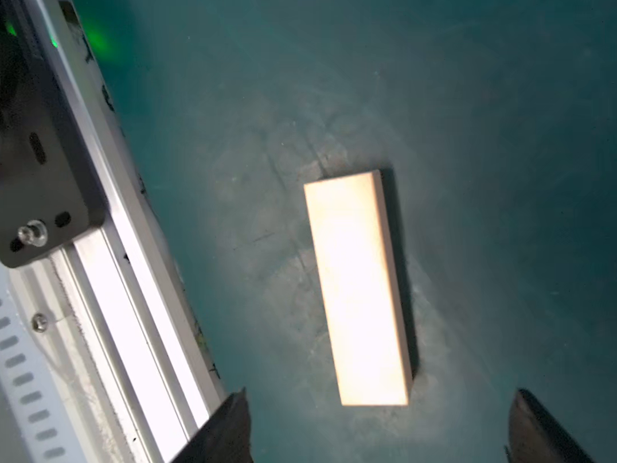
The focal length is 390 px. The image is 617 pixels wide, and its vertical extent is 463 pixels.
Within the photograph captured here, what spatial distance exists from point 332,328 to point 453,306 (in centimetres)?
5.2

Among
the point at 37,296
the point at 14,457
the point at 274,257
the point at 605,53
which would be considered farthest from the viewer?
the point at 14,457

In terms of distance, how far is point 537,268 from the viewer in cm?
14.2

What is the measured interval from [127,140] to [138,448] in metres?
0.154

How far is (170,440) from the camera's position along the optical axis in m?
0.223

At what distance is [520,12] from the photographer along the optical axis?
0.130 m

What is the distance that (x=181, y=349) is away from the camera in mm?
209

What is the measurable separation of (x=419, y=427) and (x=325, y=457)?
0.051 metres

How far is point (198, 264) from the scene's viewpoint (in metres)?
0.206

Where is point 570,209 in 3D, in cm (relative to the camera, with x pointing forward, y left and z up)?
(13.4, -10.1, 0.8)

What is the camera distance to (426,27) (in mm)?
144

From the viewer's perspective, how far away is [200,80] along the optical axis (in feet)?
0.618

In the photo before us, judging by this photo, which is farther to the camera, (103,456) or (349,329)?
(103,456)

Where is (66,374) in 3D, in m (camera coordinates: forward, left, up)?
(0.242, 0.130, -0.073)

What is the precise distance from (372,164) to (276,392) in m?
0.115

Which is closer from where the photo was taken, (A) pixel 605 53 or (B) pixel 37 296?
(A) pixel 605 53

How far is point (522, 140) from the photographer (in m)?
0.137

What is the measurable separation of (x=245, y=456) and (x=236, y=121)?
134 millimetres

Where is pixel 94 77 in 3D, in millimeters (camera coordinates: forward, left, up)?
(208, 104, 72)

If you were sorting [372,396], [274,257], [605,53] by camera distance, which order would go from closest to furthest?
[605,53], [372,396], [274,257]

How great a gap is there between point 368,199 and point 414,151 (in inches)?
1.07

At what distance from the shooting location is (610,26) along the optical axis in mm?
119

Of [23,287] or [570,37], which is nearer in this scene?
[570,37]
